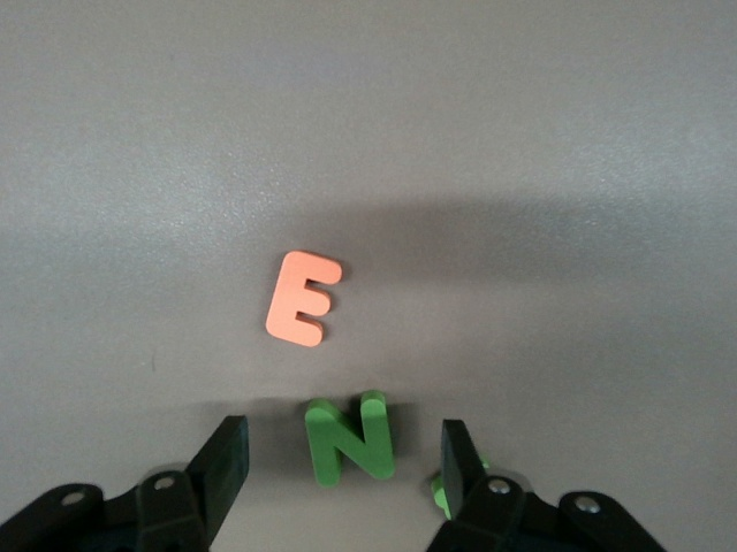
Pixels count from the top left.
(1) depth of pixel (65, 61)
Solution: About 15.1 cm.
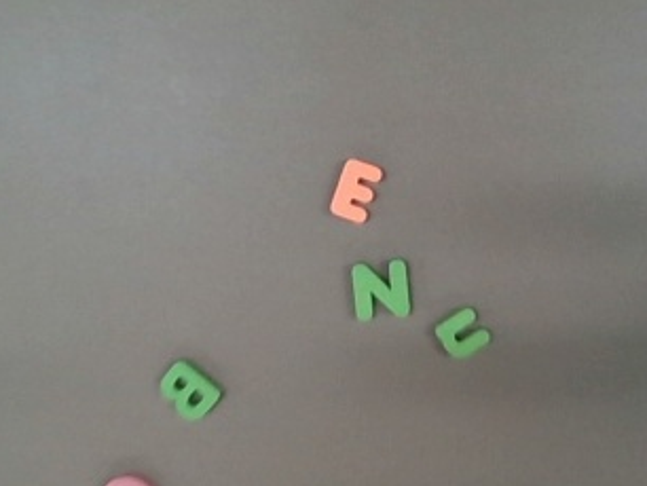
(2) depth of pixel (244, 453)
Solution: About 47.0 cm.
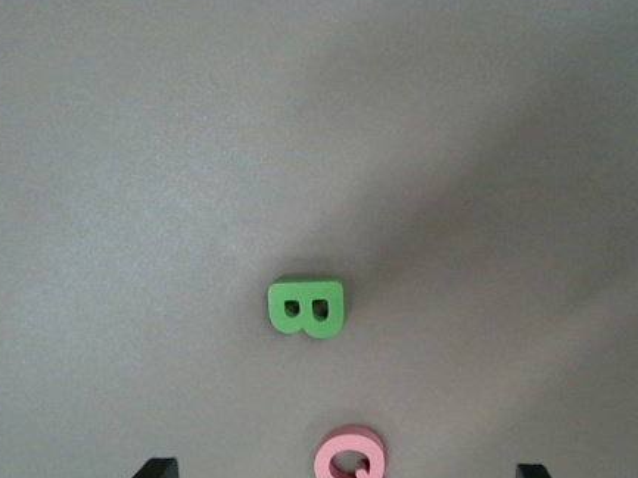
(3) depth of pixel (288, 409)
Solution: About 25.7 cm.
